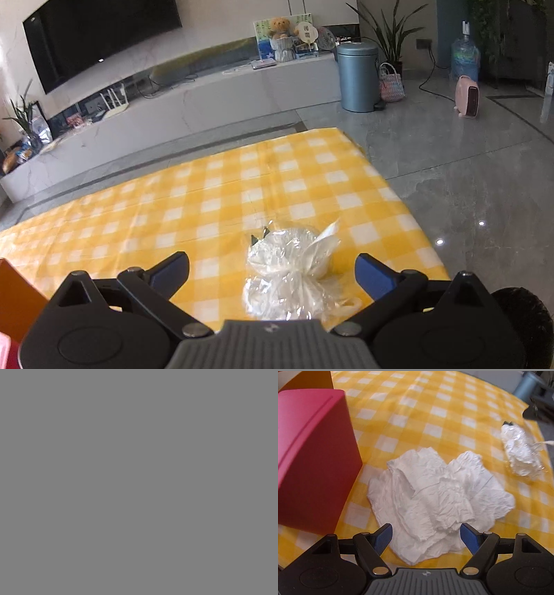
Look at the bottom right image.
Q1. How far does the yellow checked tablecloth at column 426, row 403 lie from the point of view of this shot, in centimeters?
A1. 27 centimeters

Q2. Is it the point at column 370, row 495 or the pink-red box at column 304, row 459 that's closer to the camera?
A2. the pink-red box at column 304, row 459

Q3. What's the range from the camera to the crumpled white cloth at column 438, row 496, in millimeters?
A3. 173 millimeters

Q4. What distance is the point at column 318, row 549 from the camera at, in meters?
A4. 0.07 meters

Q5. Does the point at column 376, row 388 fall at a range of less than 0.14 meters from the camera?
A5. no

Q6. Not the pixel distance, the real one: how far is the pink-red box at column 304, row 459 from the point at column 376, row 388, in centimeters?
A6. 27 centimeters

